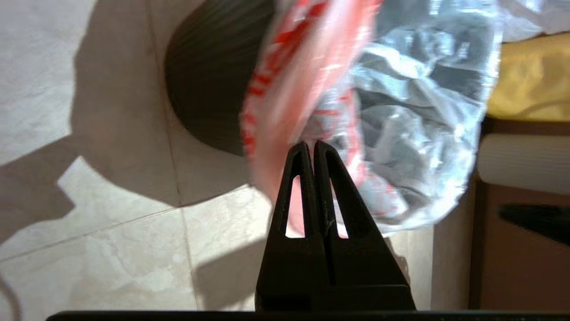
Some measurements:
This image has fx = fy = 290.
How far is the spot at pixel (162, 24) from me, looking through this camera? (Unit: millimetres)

348 mm

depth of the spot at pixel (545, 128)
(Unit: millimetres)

773 mm

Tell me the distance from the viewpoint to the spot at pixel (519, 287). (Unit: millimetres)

1066 mm

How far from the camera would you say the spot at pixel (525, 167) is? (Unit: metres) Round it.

0.75 m

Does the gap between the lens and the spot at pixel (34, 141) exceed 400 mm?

no

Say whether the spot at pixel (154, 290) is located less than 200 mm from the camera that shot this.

no

